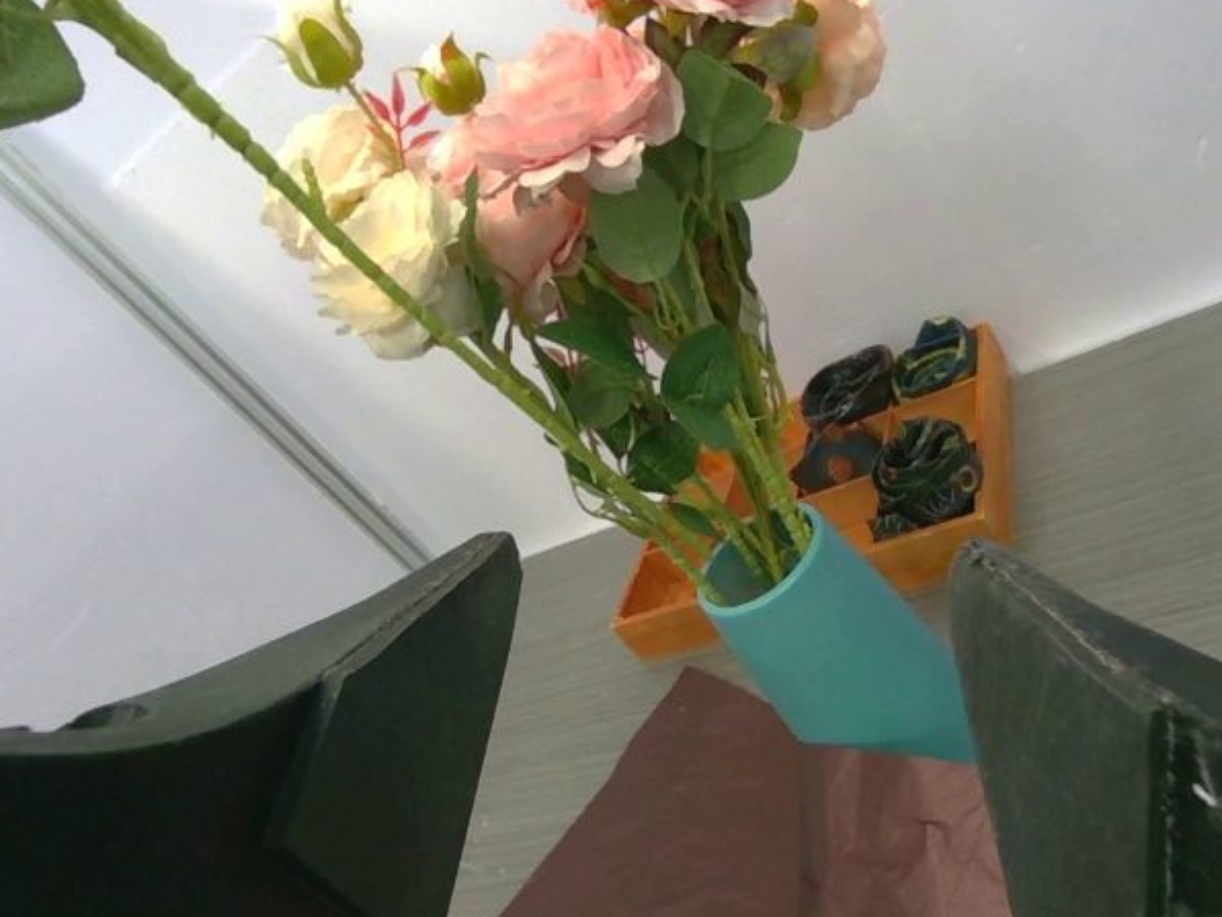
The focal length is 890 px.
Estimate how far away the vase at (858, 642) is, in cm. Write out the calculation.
True size ≈ 8.0 cm
Edges: (781, 716), (903, 600)
Apparent size = √((903 - 781)² + (716 - 600)²) = 168 px
Distance from the camera = focal length · true size / apparent size = 890 · 8.0 / 168 = 42.4 cm
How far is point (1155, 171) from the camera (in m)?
0.686
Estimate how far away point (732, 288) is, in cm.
37.2
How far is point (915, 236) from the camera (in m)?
0.764
